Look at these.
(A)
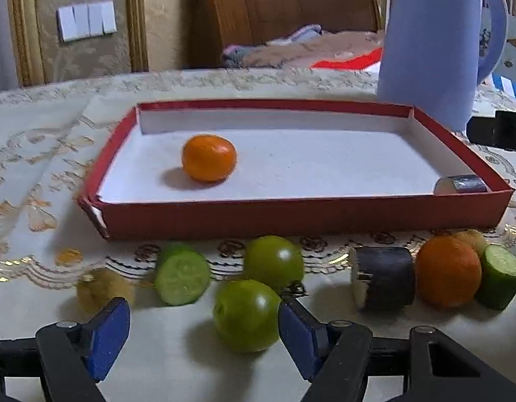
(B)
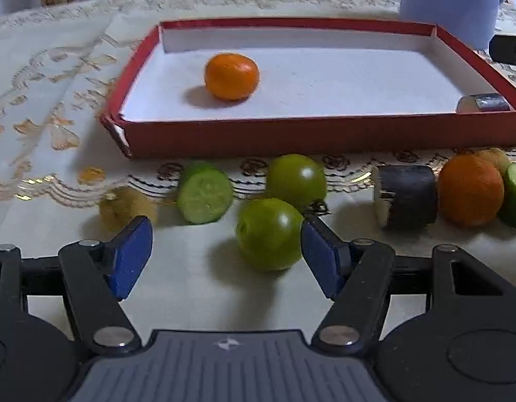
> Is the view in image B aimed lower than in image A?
yes
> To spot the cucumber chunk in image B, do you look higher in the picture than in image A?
yes
